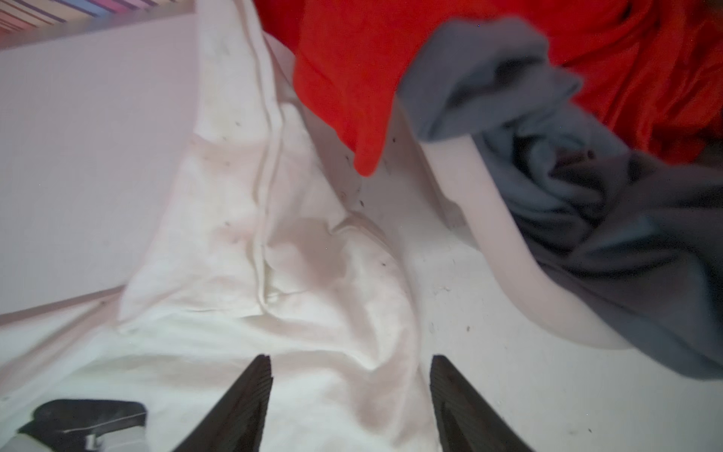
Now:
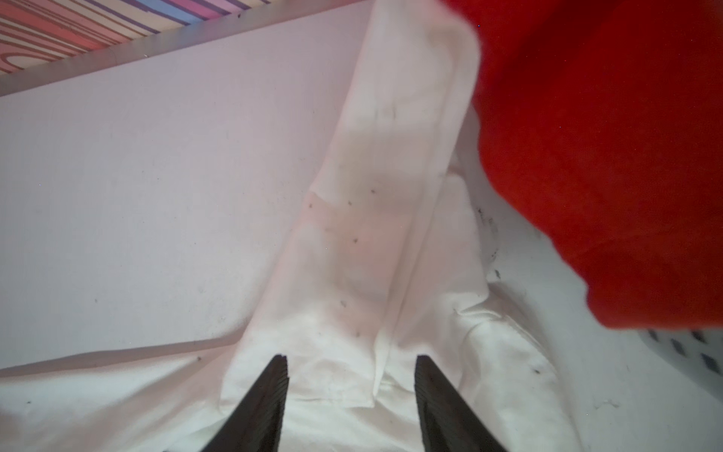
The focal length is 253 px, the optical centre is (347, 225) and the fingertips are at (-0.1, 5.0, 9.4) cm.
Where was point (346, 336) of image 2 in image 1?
[227, 245]
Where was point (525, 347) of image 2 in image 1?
[375, 248]
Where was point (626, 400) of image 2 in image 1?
[455, 285]
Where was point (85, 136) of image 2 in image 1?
out of view
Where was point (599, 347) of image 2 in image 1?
[435, 250]
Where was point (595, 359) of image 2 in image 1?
[431, 257]
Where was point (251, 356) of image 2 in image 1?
[147, 276]
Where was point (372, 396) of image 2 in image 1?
[258, 302]
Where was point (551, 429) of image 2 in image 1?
[394, 305]
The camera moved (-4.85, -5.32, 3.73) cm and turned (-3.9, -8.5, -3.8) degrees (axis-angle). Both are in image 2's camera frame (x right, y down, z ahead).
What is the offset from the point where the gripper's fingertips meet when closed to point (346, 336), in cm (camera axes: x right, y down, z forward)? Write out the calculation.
In image 1: (227, 245)
Lens distortion: small
Corrected for the turn = (227, 245) rotated by (3.9, 8.5, 3.8) degrees = (270, 221)
Parallax in y = 221 - 336 = -115 px
Pixels from centre = 221 - 225 = -4 px
Depth = (focal length · move down - pixels from centre · move ahead) / parallax = (253 · (-5.32) - (-4) · 3.73) / (-115) = (-1345.96 - (-14.92)) / (-115) = -1331.04 / (-115) = 11.6 cm
Right of the camera ≈ -0.1 cm
Down from the camera ≈ 4.8 cm
From the fingertips = (right, down, depth) - fingertips = (-0.1, 4.8, 11.6) - (-0.1, 5.0, 9.4) = (0.0, -0.2, 2.2) cm
If I closed now, would that point be between the fingertips? no
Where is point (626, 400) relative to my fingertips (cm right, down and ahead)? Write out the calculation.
In image 1: (455, 285)
Lens distortion: small
Corrected for the turn = (455, 285) rotated by (3.9, 8.5, 3.8) degrees = (497, 280)
Parallax in x = 497 - 626 = -129 px
Pixels from centre = 497 - 347 = 150 px
Depth = (focal length · move right - pixels from centre · move ahead) / parallax = (253 · (-4.85) - 150 · 3.73) / (-129) = (-1227.05 - 559.5) / (-129) = -1786.55 / (-129) = 13.8 cm
Right of the camera ≈ 15.3 cm
Down from the camera ≈ 8.9 cm
From the fingertips = (right, down, depth) - fingertips = (15.3, 8.9, 13.8) - (-0.1, 5.0, 9.4) = (15.4, 3.9, 4.4) cm
If I closed now, would that point be between the fingertips? no
